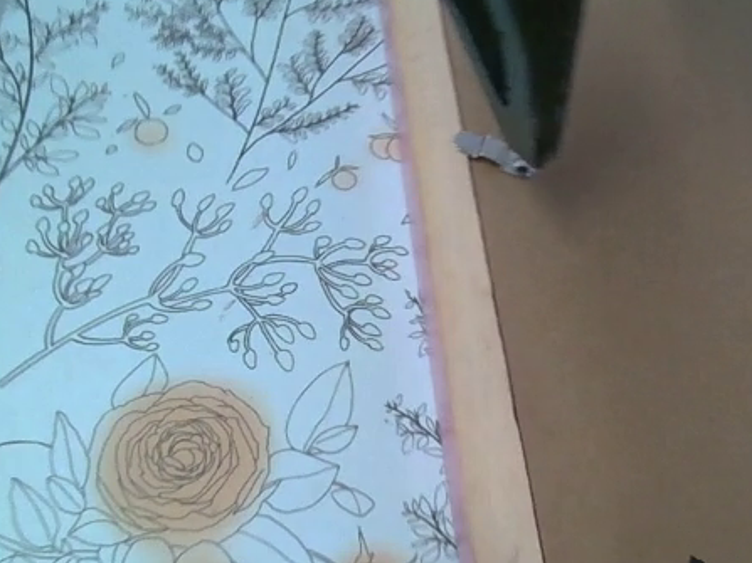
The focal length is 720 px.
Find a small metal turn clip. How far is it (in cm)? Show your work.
Pixel: (481, 152)
Opposite edges: (457, 137), (533, 168)
Apparent span = sqrt((533 - 457)^2 + (168 - 137)^2) = 82 px
Real span: about 2.2 cm
Depth = focal length * real span / apparent span = 720 * 2.2 / 82 = 19.3 cm
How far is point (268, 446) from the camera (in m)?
0.173
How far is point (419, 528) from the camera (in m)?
0.172
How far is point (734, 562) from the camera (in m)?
0.166
